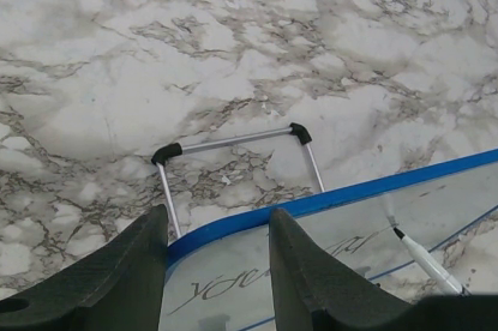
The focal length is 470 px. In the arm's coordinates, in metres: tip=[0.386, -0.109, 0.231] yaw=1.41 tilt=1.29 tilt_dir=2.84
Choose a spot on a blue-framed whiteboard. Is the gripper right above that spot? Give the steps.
Blue-framed whiteboard: pixel (217, 294)
Where the gripper would land: (217, 218)
Gap right in the image: about 0.031 m
Gap up in the image: about -0.015 m
Image right, in the arm's axes = (cos(yaw), sin(yaw)) = (cos(1.41), sin(1.41)) = (0.160, 0.987)
Image up, in the arm's axes = (-sin(yaw), cos(yaw)) = (-0.987, 0.160)
Move = gap right * image right + gap up * image up = 0.031 * (0.160, 0.987) + (-0.015) * (-0.987, 0.160) = (0.020, 0.028) m
Target = tip + move = (0.386, -0.109) + (0.020, 0.028) = (0.406, -0.081) m
Distance to move = sqrt(0.020^2 + 0.028^2) = 0.034 m
Lined up (within 0.02 m)? 0.034 >= 0.02, so no
